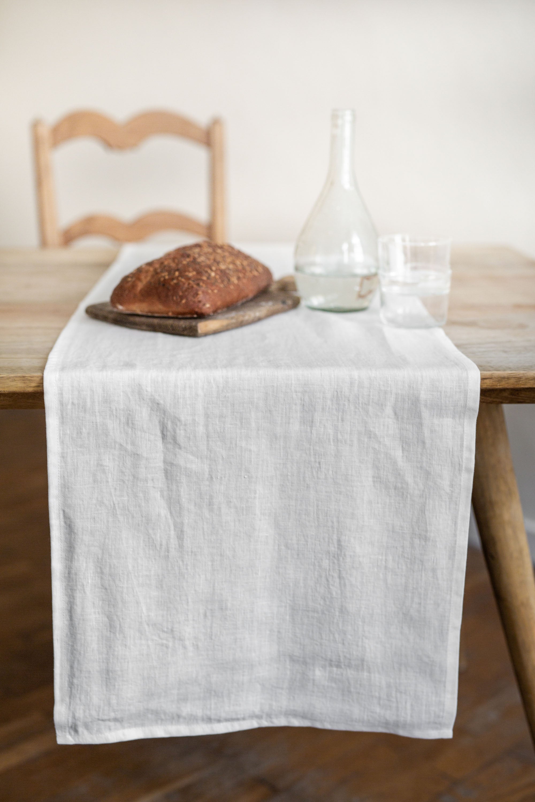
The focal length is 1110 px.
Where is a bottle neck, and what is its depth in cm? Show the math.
Location: (341, 148)
Edge pixels: (341, 109), (341, 186)
Size in pixels = 186 − 109 = 77 px
Actual size ≈ 9.4 cm
Depth = focal length × actual size ÷ size in pixels = 1110 × 9.4 ÷ 77 = 135.5 cm
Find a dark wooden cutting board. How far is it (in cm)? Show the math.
Location: (211, 324)
Edge pixels: (89, 316), (297, 303)
Size in pixels = √((297 − 89)² + (316 − 303)²) = 208 px
Actual size ≈ 24.8 cm
Depth = focal length × actual size ÷ size in pixels = 1110 × 24.8 ÷ 208 = 132.3 cm
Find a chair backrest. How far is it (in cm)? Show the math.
Location: (123, 142)
Edge pixels: (36, 176), (224, 176)
Size in pixels = 224 − 36 = 188 px
Actual size ≈ 34.8 cm
Depth = focal length × actual size ÷ size in pixels = 1110 × 34.8 ÷ 188 = 205.5 cm
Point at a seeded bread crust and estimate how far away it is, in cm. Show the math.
Location: (192, 281)
Edge pixels: (111, 296), (268, 270)
Size in pixels = √((268 − 111)² + (296 − 270)²) = 159 px
Actual size ≈ 18.8 cm
Depth = focal length × actual size ÷ size in pixels = 1110 × 18.8 ÷ 159 = 131.2 cm
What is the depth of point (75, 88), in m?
2.591
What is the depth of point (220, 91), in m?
2.570
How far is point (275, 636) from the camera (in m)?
1.246
